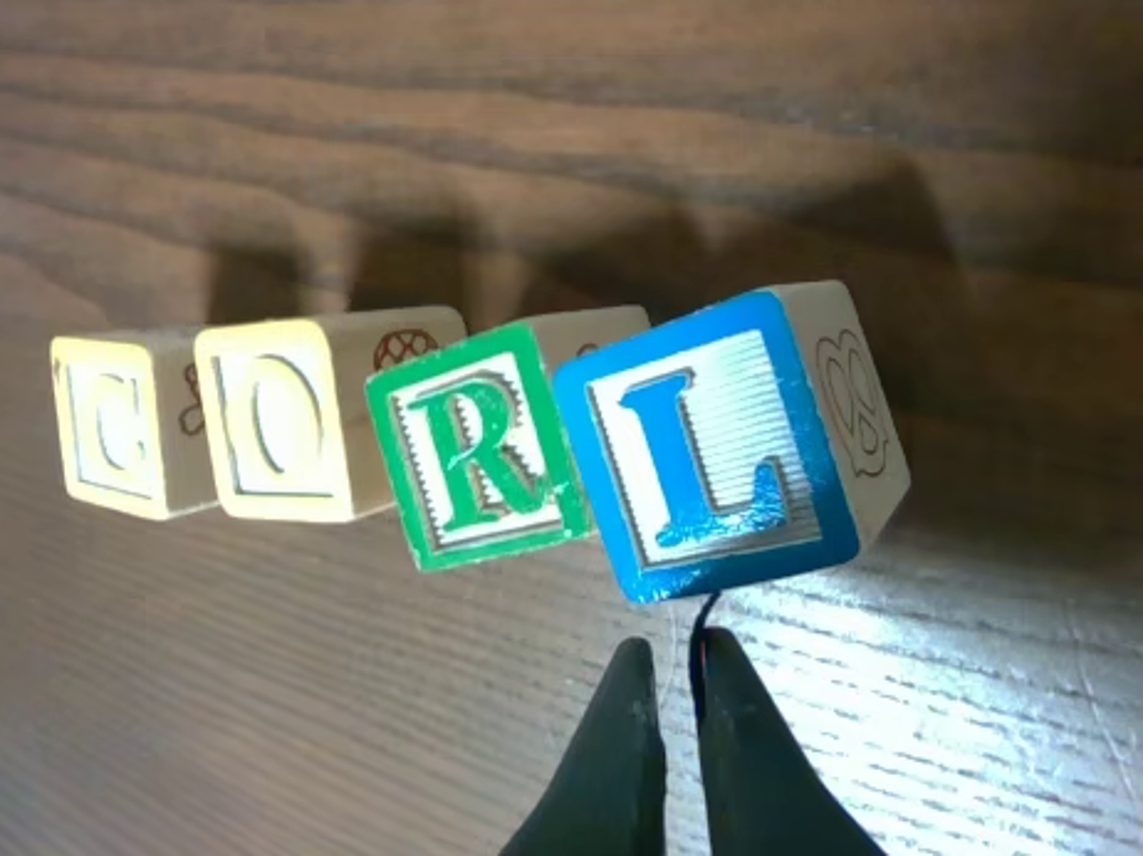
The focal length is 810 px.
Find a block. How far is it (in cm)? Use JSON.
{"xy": [740, 461], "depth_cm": 8.5}
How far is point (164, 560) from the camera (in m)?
0.189
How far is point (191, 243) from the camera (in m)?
0.167
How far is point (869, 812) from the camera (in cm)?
11.8
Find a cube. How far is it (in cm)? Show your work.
Pixel: (283, 369)
Endpoints: (327, 317), (350, 522)
Apparent size = √((350 − 327)² + (522 − 317)²) = 206 px
Physical size ≈ 2.9 cm
Depth = focal length × physical size / apparent size = 810 × 2.9 / 206 = 11.4 cm
